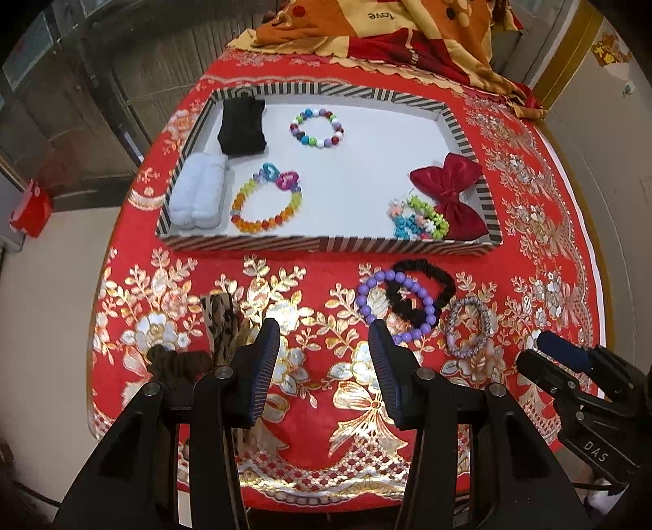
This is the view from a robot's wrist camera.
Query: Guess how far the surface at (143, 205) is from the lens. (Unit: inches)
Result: 8.9 in.
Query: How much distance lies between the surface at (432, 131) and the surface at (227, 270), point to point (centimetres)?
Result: 32.1 cm.
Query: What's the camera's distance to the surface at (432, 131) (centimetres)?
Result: 29.6 cm.
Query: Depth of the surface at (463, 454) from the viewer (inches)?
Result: 6.6 in.
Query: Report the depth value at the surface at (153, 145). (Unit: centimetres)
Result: 24.8 cm.
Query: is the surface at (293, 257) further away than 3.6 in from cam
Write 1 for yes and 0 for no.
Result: 1
